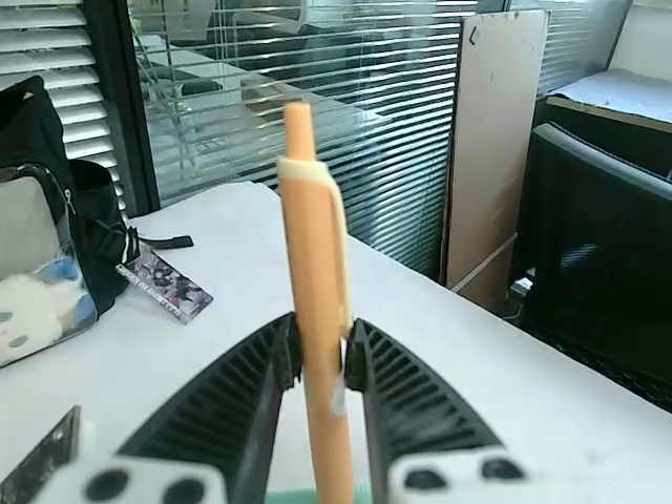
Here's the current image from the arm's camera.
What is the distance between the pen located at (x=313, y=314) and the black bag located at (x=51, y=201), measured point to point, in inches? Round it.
approx. 15 in
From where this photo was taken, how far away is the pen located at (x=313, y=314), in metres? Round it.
approx. 0.13 m
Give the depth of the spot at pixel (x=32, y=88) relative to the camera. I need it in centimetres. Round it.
approx. 43 cm
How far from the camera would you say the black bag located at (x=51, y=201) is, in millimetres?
approx. 423 mm
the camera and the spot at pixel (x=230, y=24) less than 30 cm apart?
no
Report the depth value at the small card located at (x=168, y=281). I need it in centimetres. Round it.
approx. 53 cm
